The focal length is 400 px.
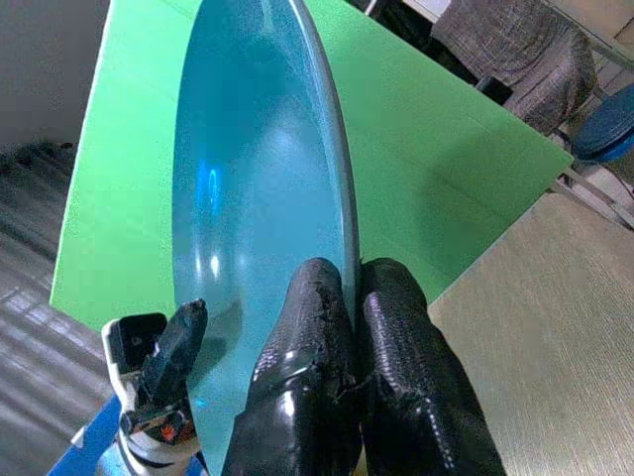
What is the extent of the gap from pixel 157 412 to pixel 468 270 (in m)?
0.332

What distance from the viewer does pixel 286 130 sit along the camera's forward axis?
154 millimetres

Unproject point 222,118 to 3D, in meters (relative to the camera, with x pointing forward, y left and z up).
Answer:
(0.204, 0.048, 0.059)

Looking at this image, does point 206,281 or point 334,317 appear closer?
point 334,317

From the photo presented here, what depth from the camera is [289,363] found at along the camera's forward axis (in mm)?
63

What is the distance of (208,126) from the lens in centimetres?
21.9

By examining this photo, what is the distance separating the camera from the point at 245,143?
190mm

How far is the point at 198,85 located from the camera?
207 millimetres

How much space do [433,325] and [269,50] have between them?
121 millimetres

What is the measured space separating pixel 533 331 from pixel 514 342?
0.70 inches

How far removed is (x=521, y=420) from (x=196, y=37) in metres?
0.289

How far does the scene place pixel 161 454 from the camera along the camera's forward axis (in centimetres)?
26.2

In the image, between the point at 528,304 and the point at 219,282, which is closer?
the point at 219,282

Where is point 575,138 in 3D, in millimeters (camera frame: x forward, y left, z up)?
(917, -592, 220)

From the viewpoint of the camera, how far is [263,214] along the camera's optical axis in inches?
7.21

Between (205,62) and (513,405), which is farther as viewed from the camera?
(513,405)

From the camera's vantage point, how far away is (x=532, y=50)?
4.619 ft

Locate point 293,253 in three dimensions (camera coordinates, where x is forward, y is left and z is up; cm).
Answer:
(15.4, 0.9, -0.7)

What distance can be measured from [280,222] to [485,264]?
31.8 cm

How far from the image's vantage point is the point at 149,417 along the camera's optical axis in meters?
0.252

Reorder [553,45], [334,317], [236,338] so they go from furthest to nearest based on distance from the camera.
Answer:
1. [553,45]
2. [236,338]
3. [334,317]

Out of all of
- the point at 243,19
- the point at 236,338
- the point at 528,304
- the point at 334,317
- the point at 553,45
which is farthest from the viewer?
the point at 553,45

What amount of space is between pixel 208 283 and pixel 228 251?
31mm
